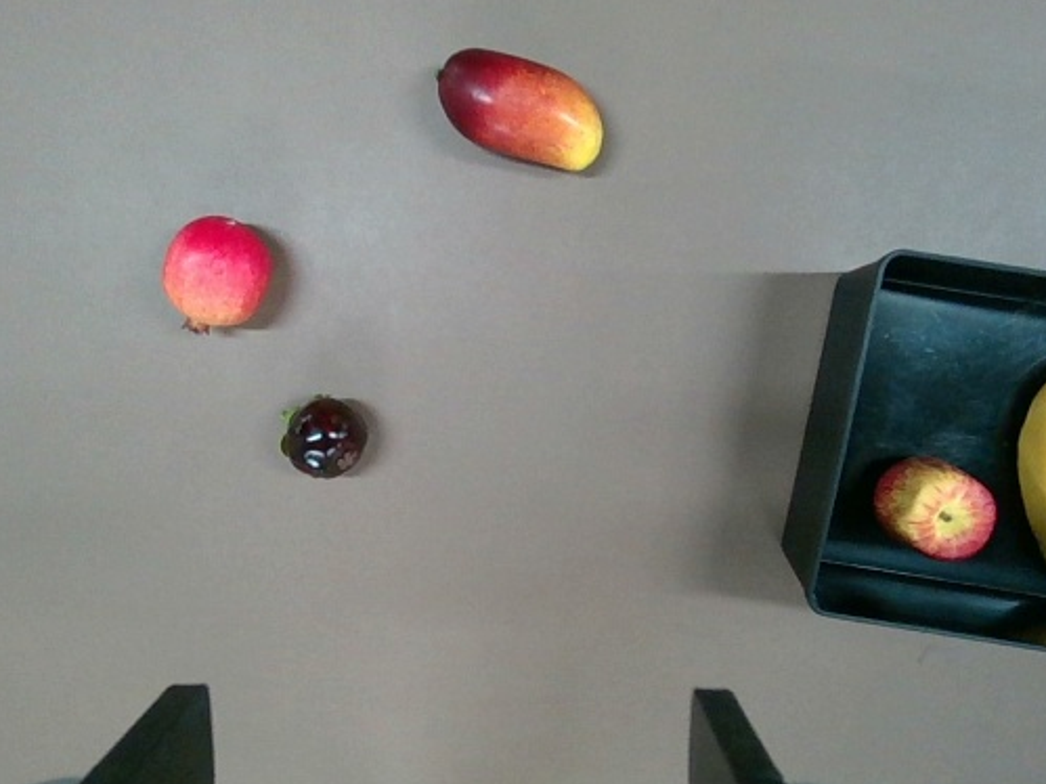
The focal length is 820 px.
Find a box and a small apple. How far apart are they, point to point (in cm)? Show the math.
Box: pixel (940, 351), depth ≈ 60.8 cm
Small apple: pixel (935, 508), depth ≈ 56.0 cm
Offset in the image plane ≈ 11.7 cm
Depth offset = 60.8 - 56.0 = 4.8 cm
Straight-line distance = √(offset in the image plane² + depth offset²) = √(11.7² + 4.8²) = 12.6 cm
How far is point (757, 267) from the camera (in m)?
0.606
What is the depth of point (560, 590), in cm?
65.4
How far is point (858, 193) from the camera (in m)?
0.593
